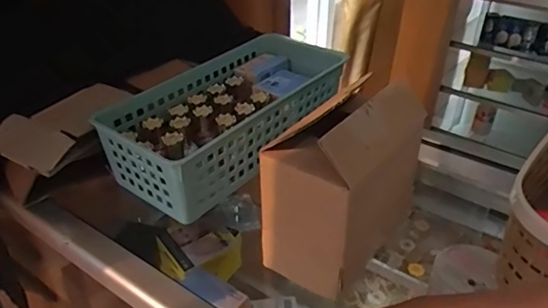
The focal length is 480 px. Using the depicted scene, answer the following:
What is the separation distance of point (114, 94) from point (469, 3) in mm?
1589

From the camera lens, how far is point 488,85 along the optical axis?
178.2 centimetres

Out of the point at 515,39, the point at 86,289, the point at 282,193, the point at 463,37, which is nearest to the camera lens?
the point at 282,193

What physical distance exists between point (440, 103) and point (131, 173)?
5.683 feet

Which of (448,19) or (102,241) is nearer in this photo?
(102,241)

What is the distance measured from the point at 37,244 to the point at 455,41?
5.018 ft

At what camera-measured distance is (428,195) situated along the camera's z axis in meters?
2.003

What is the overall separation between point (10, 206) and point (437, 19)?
142.9 cm

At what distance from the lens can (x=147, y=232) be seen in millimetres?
744

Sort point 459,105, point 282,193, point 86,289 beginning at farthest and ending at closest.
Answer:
point 459,105 > point 86,289 > point 282,193

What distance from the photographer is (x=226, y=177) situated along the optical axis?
49.8 centimetres

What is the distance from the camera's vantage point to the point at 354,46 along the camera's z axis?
1.271m

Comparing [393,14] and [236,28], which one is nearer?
[236,28]

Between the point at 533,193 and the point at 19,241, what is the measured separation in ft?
2.506

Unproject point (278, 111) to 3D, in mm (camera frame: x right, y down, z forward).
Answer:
(5, -46, 524)

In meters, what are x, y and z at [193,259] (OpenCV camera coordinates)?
(-0.109, 0.142, 0.654)

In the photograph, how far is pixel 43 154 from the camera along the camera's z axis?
569 mm

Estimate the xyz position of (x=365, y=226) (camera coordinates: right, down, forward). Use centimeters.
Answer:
(7.4, 5.8, 39.2)

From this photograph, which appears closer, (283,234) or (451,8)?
(283,234)

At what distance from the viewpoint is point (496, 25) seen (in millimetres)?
1646

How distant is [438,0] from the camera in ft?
5.052

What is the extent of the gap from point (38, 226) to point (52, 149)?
111 mm

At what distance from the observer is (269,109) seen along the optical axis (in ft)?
1.655
